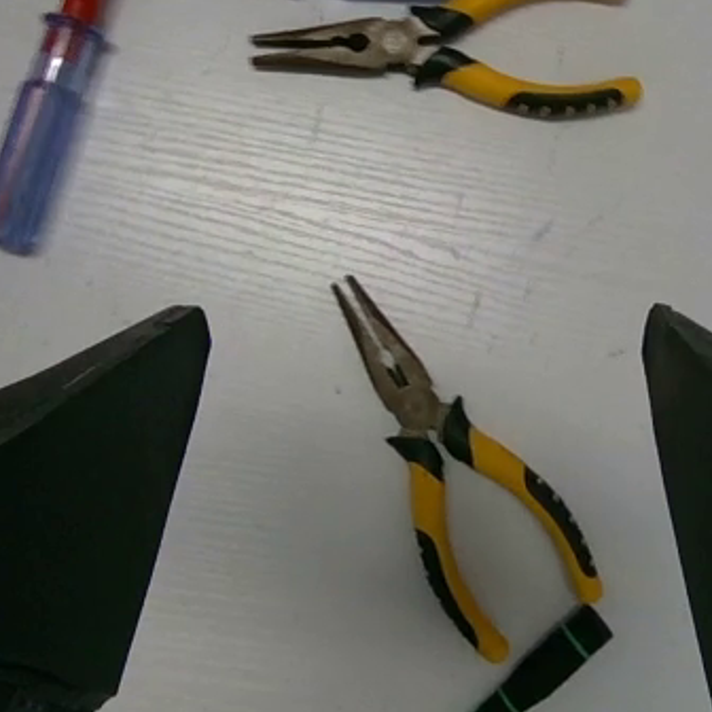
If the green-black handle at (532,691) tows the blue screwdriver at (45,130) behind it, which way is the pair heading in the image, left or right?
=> Right.
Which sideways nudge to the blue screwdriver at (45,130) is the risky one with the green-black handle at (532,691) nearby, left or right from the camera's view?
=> Right.
